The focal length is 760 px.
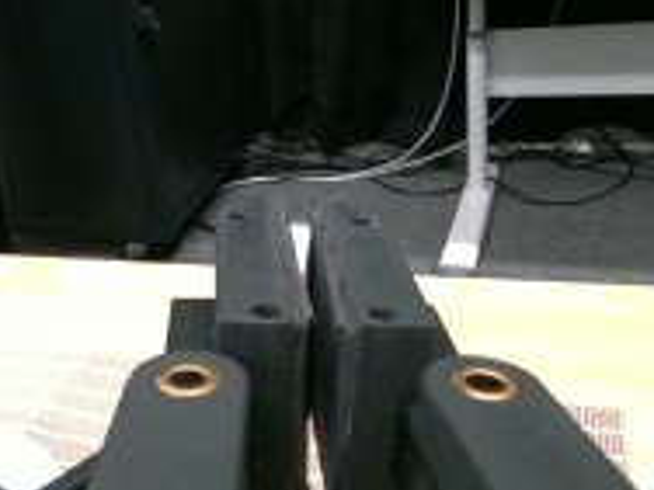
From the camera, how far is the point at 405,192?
1803 millimetres

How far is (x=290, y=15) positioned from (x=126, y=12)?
0.649 metres

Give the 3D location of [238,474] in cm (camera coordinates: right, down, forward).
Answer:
(-0.7, 1.8, 5.9)

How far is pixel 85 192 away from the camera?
1541mm

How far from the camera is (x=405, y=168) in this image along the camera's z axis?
6.252 ft

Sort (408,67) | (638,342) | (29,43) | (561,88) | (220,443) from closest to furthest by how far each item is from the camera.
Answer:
(220,443)
(638,342)
(29,43)
(561,88)
(408,67)

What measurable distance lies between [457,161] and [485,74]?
1.103 feet

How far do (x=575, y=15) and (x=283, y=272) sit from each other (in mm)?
1766

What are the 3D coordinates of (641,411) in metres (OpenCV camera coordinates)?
(0.108, 0.057, 0.280)

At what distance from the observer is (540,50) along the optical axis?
1.576 m

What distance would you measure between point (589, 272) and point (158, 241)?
84.8 centimetres

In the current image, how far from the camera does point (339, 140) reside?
2011 millimetres

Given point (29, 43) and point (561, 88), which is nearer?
point (29, 43)

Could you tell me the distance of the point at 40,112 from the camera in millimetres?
1429

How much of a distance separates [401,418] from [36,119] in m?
1.489

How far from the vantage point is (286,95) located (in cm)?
203.1

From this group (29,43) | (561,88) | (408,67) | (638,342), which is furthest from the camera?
(408,67)

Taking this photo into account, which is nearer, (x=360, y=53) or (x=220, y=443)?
(x=220, y=443)

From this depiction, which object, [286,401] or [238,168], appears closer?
[286,401]

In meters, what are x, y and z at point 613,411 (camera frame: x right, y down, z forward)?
(0.099, 0.058, 0.281)

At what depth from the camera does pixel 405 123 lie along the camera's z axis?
6.385 ft

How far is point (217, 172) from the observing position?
181.4cm

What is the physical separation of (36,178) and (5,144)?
0.121m
